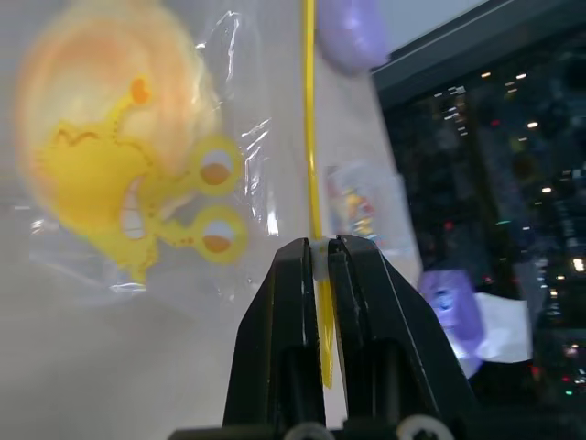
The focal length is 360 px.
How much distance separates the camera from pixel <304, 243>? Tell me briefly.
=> 9 centimeters, roughly.
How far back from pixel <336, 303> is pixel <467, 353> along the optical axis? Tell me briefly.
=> Around 36 centimeters, I think.
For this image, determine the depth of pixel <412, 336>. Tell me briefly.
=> 6 centimeters or so.
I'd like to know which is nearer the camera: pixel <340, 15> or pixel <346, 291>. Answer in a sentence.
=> Pixel <346, 291> is in front.
